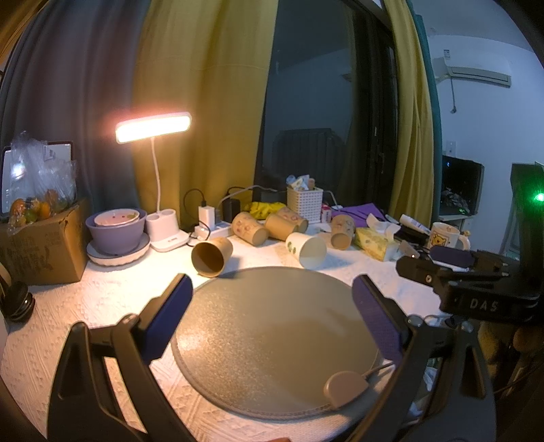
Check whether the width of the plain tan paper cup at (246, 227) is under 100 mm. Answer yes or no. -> yes
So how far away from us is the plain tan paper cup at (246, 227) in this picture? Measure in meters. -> 0.531 m
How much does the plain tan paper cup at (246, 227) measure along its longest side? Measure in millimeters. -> 102 mm
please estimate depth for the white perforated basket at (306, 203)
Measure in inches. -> 26.6 in
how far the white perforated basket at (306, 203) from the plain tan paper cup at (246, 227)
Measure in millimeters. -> 243 mm
